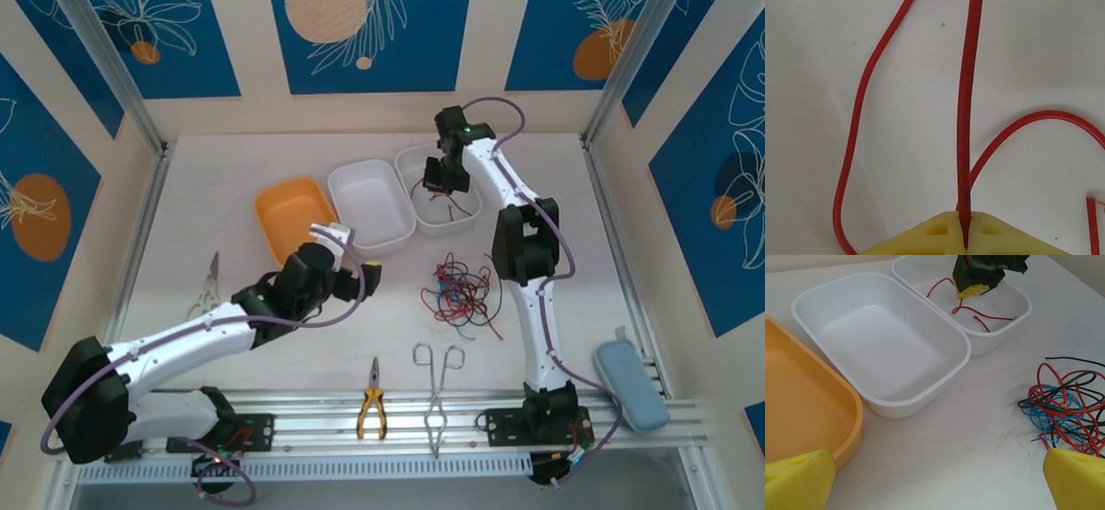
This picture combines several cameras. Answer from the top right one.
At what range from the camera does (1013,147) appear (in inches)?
5.15

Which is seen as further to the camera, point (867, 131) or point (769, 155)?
point (867, 131)

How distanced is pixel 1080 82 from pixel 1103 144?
24mm

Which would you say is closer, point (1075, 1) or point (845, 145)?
point (1075, 1)

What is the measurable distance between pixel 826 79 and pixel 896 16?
40mm

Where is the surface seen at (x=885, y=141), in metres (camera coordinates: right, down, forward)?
(-0.021, 0.006, 0.146)

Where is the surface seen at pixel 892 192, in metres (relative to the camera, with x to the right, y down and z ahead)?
(-0.019, 0.029, 0.151)

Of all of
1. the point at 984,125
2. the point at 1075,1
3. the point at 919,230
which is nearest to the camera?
the point at 919,230

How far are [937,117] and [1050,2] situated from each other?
0.06 meters

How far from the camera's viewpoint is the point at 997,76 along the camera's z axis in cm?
12.6

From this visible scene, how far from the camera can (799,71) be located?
0.456 feet

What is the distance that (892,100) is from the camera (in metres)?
0.14

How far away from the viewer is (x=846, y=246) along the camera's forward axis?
5.65 inches

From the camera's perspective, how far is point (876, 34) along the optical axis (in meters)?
0.13

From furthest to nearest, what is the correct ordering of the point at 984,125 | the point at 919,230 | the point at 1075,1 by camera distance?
the point at 984,125, the point at 1075,1, the point at 919,230

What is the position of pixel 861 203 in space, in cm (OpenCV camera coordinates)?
(-3.2, 3.4, 15.3)

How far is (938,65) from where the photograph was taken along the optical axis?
5.18 inches

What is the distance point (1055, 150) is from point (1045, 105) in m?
0.02

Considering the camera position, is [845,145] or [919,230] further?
[845,145]

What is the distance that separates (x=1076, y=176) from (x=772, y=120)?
11.7cm

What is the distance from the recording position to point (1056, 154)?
126mm

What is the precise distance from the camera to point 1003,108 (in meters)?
0.13

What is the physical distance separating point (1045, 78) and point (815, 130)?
3.76 inches
